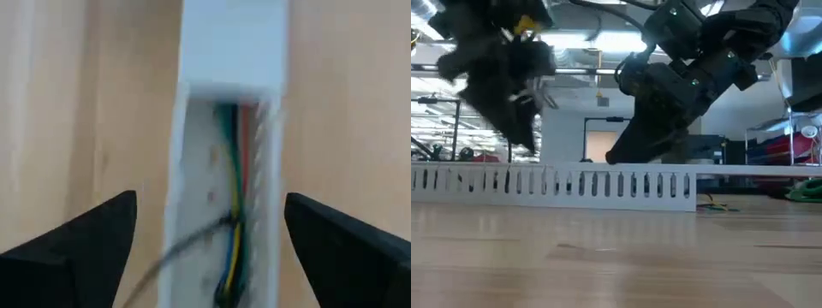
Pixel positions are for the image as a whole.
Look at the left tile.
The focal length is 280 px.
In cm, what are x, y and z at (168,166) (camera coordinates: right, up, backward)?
(-2.4, -0.8, -17.9)

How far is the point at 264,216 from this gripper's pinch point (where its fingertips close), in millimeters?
84

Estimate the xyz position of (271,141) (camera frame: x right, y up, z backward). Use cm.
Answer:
(4.4, 0.8, -19.0)

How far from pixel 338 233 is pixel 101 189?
14.0 centimetres

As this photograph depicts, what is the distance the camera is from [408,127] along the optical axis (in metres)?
0.205

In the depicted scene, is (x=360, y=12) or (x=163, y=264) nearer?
(x=163, y=264)

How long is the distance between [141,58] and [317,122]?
128 mm

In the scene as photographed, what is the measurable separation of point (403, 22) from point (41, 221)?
0.289 m

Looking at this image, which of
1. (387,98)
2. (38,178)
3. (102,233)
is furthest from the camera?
(387,98)

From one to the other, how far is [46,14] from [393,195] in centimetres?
26.8

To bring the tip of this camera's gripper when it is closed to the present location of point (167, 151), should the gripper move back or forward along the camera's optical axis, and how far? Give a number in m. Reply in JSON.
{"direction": "forward", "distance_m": 0.071}

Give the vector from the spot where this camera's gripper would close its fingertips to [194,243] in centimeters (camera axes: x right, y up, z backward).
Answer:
(-1.0, -3.7, -6.5)

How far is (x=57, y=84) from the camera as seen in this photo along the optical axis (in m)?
0.177

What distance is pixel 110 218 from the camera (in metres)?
0.076

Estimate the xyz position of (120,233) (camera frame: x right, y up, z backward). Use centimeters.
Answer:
(-2.4, -2.3, -7.8)

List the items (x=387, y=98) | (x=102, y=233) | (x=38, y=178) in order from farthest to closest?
(x=387, y=98)
(x=38, y=178)
(x=102, y=233)

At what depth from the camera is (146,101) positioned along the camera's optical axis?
0.601 feet

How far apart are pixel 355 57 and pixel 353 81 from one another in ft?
0.060

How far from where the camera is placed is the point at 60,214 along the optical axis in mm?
167

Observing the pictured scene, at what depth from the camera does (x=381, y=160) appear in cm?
19.9

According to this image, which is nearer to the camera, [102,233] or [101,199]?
[102,233]

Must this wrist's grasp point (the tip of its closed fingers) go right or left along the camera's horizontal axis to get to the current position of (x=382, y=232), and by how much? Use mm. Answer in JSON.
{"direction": "right", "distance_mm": 44}

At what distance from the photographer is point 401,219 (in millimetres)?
195

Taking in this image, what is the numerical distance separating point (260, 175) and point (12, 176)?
159 mm

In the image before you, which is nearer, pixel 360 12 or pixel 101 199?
pixel 101 199

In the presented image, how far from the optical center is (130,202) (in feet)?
0.295

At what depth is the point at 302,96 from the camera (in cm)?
19.8
